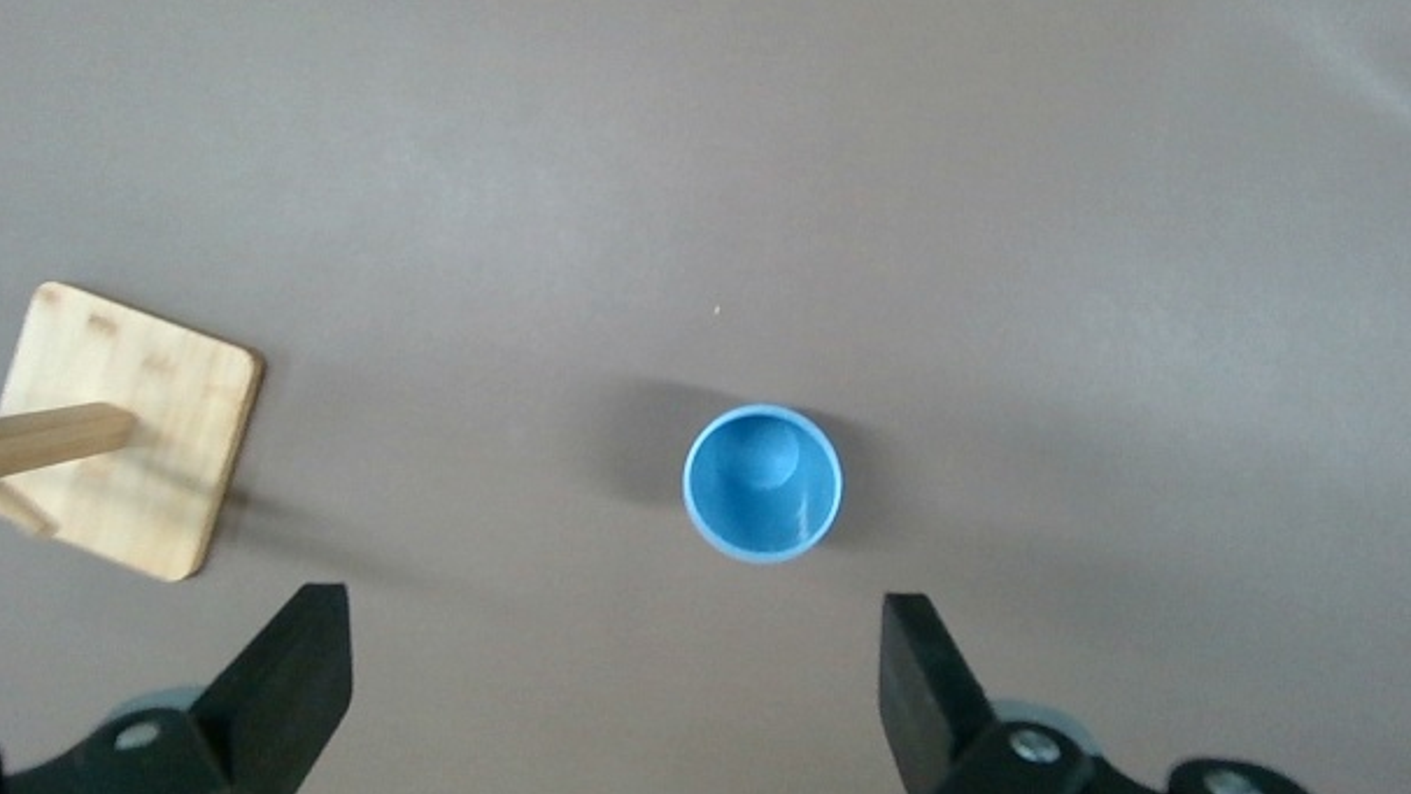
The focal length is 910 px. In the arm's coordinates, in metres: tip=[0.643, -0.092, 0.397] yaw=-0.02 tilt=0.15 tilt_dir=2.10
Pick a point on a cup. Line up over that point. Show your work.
Cup: at (762, 478)
Spot straight below the gripper: (704, 438)
Error right in the image: about 0.033 m
Error up in the image: about -0.031 m
Image right, in the arm's axes = (cos(yaw), sin(yaw)) = (cos(-0.02), sin(-0.02)) = (1.000, -0.020)
Image up, in the arm's axes = (-sin(yaw), cos(yaw)) = (0.020, 1.000)
Move = error right * image right + error up * image up = 0.033 * (1.000, -0.020) + (-0.031) * (0.020, 1.000) = (0.032, -0.032) m
Target = tip + move = (0.643, -0.092) + (0.032, -0.032) = (0.675, -0.124) m
Length of the move = sqrt(0.032^2 + (-0.032)^2) = 0.045 m
Lined up before the move (within 0.02 m)? 0.045 >= 0.02, so no
